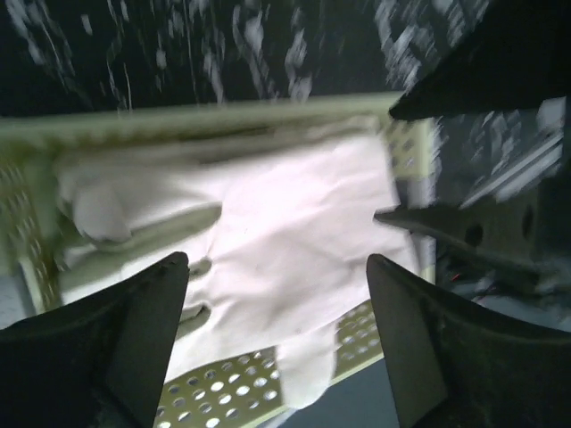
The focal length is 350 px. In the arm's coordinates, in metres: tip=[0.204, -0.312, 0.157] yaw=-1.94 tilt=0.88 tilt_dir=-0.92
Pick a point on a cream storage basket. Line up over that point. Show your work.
Cream storage basket: pixel (233, 392)
Spot straight below the gripper: (209, 230)
Offset right in the picture: about 0.019 m
Offset up in the picture: about -0.128 m
Picture right, in the arm's axes = (cos(yaw), sin(yaw)) = (cos(-1.94), sin(-1.94)) = (-0.361, -0.933)
Picture up, in the arm's axes = (-sin(yaw), cos(yaw)) = (0.933, -0.361)
Move = offset right * picture right + offset up * picture up = 0.019 * (-0.361, -0.933) + (-0.128) * (0.933, -0.361) = (-0.126, 0.028) m
New position = tip + move = (0.204, -0.312) + (-0.126, 0.028) = (0.078, -0.284) m
Distance to move = sqrt((-0.126)^2 + 0.028^2) = 0.129 m
Lined up already (within 0.02 m)? 0.129 >= 0.02, so no
